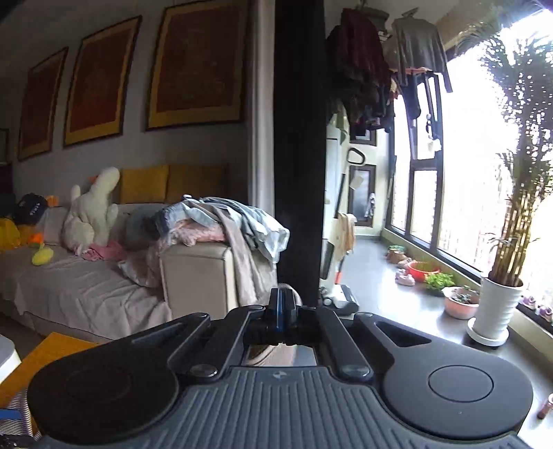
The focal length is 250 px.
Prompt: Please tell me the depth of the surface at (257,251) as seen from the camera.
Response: 44.2 inches

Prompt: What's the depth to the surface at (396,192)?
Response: 140.4 inches

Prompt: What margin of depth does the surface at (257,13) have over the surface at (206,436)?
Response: 37.3 inches

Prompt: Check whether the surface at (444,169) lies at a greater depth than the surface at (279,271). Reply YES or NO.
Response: YES

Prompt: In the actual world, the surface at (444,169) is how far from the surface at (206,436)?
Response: 113.8 inches

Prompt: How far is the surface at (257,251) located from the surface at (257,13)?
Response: 49.1 inches

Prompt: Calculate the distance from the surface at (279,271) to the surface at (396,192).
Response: 117.3 inches

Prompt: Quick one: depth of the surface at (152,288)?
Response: 36.0 inches

